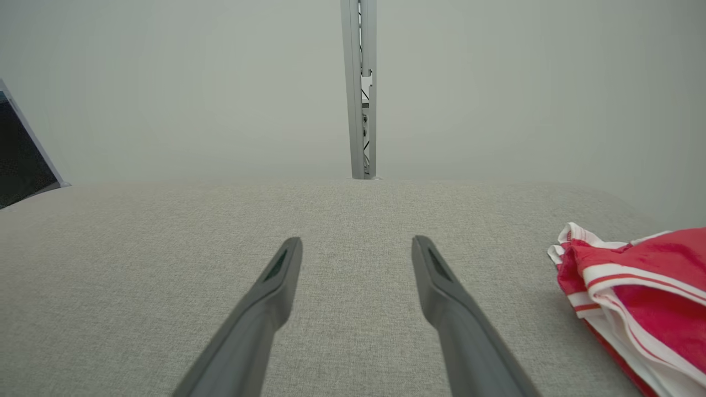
Operator: depth from camera for point (359, 310)
[1] 101 millimeters [2] 22 millimeters [3] 214 millimeters [4] 47 millimeters
Robot: 3
Operator: From the camera's viewpoint, is point (76, 212) closer in than point (260, 223)?
[1] No [2] Yes
Robot: 1
Operator: I'm trying to figure out how much farther back point (250, 41) is than point (200, 238). Any idea?
[1] 1403 millimeters [2] 297 millimeters [3] 646 millimeters
Robot: 2
Operator: is point (171, 241) behind point (327, 28) depth-wise
[1] No [2] Yes
Robot: 1
Operator: Q: distance between point (171, 241) and point (200, 238)?
[1] 33 millimeters [2] 16 millimeters [3] 8 millimeters [4] 67 millimeters
Robot: 1
Operator: What's the 3D distance point (76, 212) to point (359, 310)?
[1] 461 millimeters [2] 103 millimeters [3] 170 millimeters [4] 280 millimeters
Robot: 1
Operator: I'd like to know the distance between point (250, 41) and point (260, 223).
[1] 307 millimeters [2] 502 millimeters
Robot: 2
